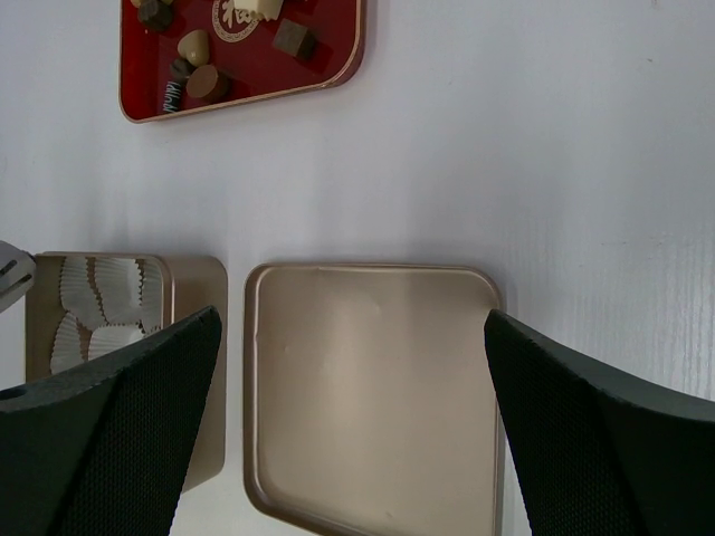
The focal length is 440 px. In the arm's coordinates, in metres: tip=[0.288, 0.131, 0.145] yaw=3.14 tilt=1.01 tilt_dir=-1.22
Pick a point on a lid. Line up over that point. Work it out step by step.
Lid: at (370, 379)
Going straight down, the gripper lands at: (459, 307)
Offset right in the picture ≈ -0.061 m
Offset up in the picture ≈ -0.049 m
Picture right, in the arm's axes = (cos(yaw), sin(yaw)) = (cos(3.14), sin(3.14)) = (-1.000, 0.002)
Picture up, in the arm's axes = (-sin(yaw), cos(yaw)) = (-0.002, -1.000)
Move = offset right * picture right + offset up * picture up = -0.061 * (-1.000, 0.002) + (-0.049) * (-0.002, -1.000) = (0.061, 0.049) m
New position = tip + move = (0.288, 0.131) + (0.061, 0.049) = (0.349, 0.180) m
Length of the move = sqrt(0.061^2 + 0.049^2) = 0.078 m
Lined up to begin with (within 0.02 m)? 0.078 >= 0.02, so no
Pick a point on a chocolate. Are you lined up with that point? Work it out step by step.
Chocolate: at (200, 69)
Going straight down, the gripper lands at: (459, 307)
Offset right in the picture ≈ -0.194 m
Offset up in the picture ≈ 0.181 m
Picture right, in the arm's axes = (cos(yaw), sin(yaw)) = (cos(3.14), sin(3.14)) = (-1.000, 0.002)
Picture up, in the arm's axes = (-sin(yaw), cos(yaw)) = (-0.002, -1.000)
Move = offset right * picture right + offset up * picture up = -0.194 * (-1.000, 0.002) + 0.181 * (-0.002, -1.000) = (0.194, -0.181) m
New position = tip + move = (0.288, 0.131) + (0.194, -0.181) = (0.482, -0.050) m
Length of the move = sqrt(0.194^2 + (-0.181)^2) = 0.265 m
Lined up (within 0.02 m)? 0.265 >= 0.02, so no
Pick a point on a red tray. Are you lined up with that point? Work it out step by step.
Red tray: at (263, 77)
Going straight down, the gripper lands at: (459, 307)
Offset right in the picture ≈ -0.145 m
Offset up in the picture ≈ 0.170 m
Picture right, in the arm's axes = (cos(yaw), sin(yaw)) = (cos(3.14), sin(3.14)) = (-1.000, 0.002)
Picture up, in the arm's axes = (-sin(yaw), cos(yaw)) = (-0.002, -1.000)
Move = offset right * picture right + offset up * picture up = -0.145 * (-1.000, 0.002) + 0.170 * (-0.002, -1.000) = (0.145, -0.170) m
New position = tip + move = (0.288, 0.131) + (0.145, -0.170) = (0.433, -0.039) m
Length of the move = sqrt(0.145^2 + (-0.170)^2) = 0.223 m
Lined up (within 0.02 m)? 0.223 >= 0.02, so no
